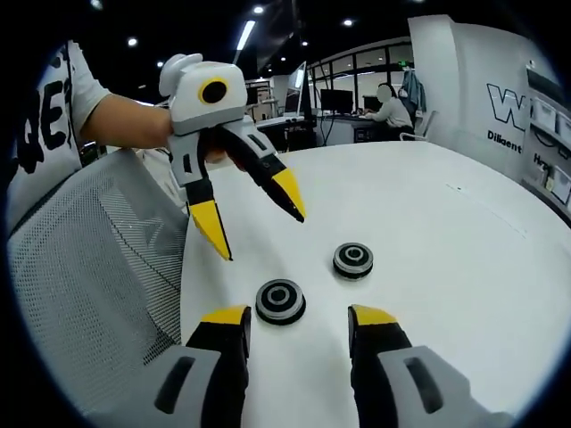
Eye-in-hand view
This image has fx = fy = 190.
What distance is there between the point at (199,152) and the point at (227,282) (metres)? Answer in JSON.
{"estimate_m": 0.141}

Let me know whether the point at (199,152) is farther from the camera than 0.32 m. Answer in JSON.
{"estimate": false}

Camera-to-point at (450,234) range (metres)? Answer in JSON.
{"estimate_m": 0.214}

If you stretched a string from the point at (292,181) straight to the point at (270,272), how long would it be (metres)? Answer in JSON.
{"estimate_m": 0.102}

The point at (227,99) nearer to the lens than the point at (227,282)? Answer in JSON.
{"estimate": true}

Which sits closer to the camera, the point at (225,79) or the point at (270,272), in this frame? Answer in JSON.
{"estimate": "point at (225,79)"}

